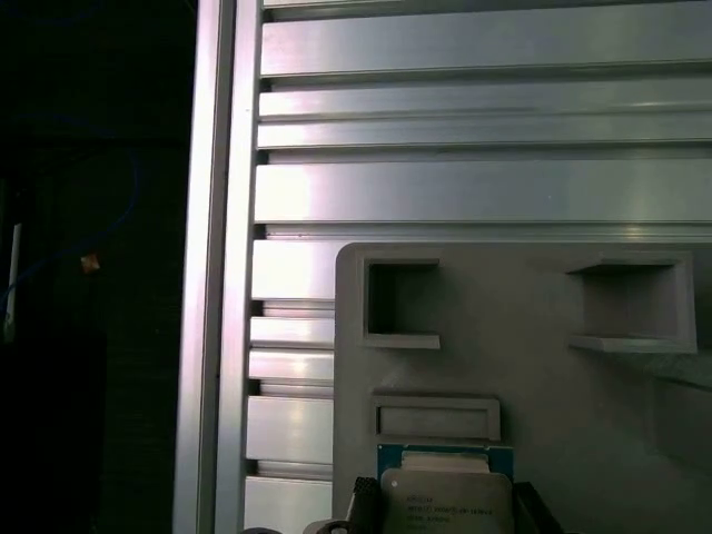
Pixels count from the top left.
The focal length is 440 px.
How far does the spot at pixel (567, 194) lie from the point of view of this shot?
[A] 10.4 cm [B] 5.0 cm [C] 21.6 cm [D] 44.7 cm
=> C
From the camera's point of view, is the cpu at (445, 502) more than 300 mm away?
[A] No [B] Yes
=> A
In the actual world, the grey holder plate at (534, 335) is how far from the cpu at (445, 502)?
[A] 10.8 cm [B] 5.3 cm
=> A
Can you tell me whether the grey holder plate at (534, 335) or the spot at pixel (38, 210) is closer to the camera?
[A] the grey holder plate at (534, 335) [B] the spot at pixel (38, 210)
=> A
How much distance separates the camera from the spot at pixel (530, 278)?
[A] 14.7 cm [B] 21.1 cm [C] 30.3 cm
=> B
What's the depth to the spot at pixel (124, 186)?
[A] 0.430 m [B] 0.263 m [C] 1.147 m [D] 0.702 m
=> C
